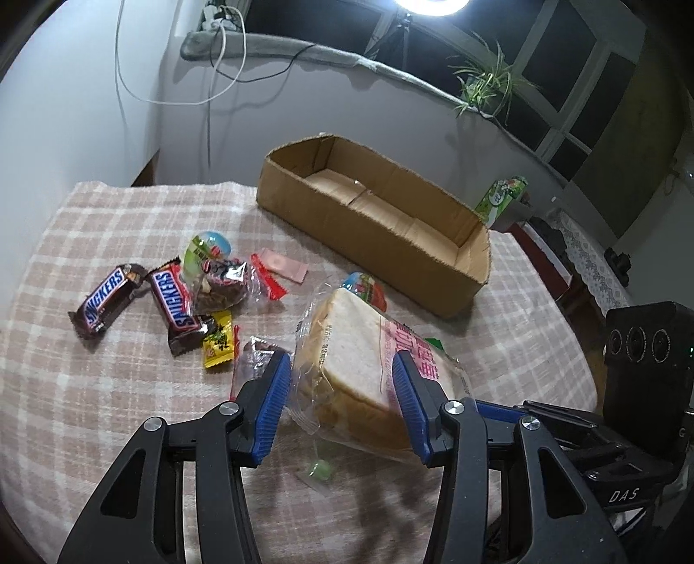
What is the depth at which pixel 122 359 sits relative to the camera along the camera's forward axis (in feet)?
0.455

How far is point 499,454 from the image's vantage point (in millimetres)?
62

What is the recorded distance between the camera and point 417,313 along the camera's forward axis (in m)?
0.265

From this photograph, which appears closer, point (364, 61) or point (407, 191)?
point (407, 191)

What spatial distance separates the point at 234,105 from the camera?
0.502 meters

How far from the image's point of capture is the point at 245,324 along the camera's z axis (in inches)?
7.74

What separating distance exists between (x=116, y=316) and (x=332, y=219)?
0.695 feet

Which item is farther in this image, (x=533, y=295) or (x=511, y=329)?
(x=533, y=295)

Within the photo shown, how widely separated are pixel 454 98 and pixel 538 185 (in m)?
0.629

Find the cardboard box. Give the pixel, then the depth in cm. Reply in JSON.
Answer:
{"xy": [373, 226], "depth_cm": 22.7}

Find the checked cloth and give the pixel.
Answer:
[86, 412]

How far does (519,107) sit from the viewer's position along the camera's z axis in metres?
1.229

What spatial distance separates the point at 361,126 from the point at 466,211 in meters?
0.450

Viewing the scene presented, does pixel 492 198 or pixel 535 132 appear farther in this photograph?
pixel 535 132

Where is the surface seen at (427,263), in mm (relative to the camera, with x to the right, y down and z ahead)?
(75, -22, 228)

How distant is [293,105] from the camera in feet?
1.781

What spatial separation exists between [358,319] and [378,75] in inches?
26.17

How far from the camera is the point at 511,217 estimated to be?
844 mm

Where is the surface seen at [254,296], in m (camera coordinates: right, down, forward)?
(-0.072, 0.007, 0.213)
